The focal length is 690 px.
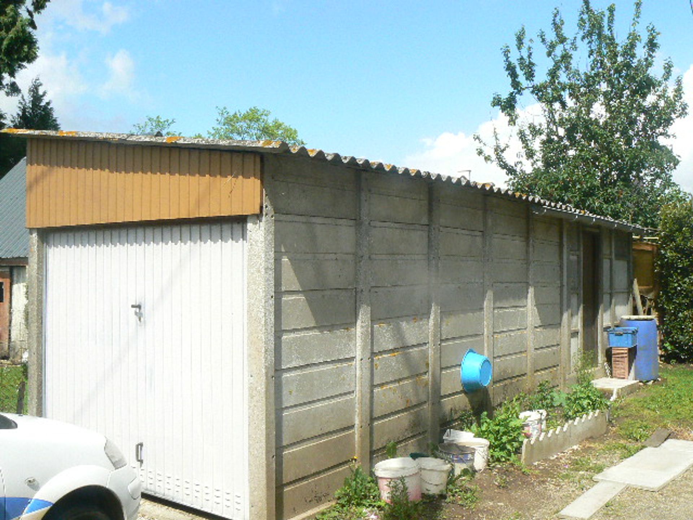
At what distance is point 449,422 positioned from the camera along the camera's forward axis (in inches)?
305

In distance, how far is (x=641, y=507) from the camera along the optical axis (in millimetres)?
6070

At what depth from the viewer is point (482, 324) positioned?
8.41 m

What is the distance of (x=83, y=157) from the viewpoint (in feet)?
22.6

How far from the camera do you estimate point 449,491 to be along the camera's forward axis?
20.8 ft

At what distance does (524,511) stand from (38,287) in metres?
5.42

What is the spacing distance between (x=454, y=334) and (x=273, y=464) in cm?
319

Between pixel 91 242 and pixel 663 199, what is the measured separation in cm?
1686

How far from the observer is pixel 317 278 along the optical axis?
5.84 meters

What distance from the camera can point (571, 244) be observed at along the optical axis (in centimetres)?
1124

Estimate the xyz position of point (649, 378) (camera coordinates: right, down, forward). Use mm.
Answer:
(5322, 2074, 12156)

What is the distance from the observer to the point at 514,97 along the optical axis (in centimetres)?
2219

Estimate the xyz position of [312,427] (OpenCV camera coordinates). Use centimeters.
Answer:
(-28, 139, 577)

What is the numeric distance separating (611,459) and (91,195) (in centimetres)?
617

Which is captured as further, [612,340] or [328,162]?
[612,340]

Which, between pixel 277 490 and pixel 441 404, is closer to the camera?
pixel 277 490

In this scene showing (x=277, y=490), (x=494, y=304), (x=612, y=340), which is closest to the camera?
(x=277, y=490)

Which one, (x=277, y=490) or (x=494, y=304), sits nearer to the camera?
(x=277, y=490)

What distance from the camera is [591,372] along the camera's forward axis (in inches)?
439

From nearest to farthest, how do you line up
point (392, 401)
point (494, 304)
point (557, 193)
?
point (392, 401)
point (494, 304)
point (557, 193)

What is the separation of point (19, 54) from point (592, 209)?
19.6 meters

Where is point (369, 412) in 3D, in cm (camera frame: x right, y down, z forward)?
(21, 140, 636)

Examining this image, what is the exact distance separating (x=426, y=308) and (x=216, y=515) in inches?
116
